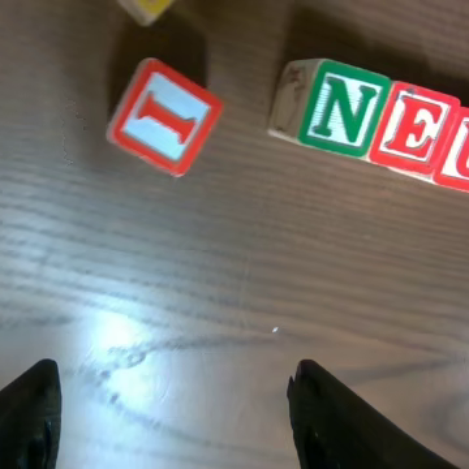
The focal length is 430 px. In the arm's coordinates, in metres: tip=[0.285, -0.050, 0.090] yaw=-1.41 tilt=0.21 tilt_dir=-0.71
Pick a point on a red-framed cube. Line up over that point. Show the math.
Red-framed cube: pixel (167, 112)
Spot straight below the gripper: (133, 239)
Error right in the image ≈ 0.009 m
Error up in the image ≈ 0.055 m
Image right, in the arm's axes = (cos(yaw), sin(yaw)) = (cos(-1.41), sin(-1.41)) = (0.160, -0.987)
Image up, in the arm's axes = (-sin(yaw), cos(yaw)) = (0.987, 0.160)
Move = error right × image right + error up × image up = 0.009 × (0.160, -0.987) + 0.055 × (0.987, 0.160) = (0.056, 0.000) m
Target = tip + move = (0.285, -0.050) + (0.056, 0.000) = (0.341, -0.050) m
Length of the move = √(0.056² + 0.000²) = 0.056 m
Lined up to begin with (within 0.02 m)? 0.056 ≥ 0.02, so no
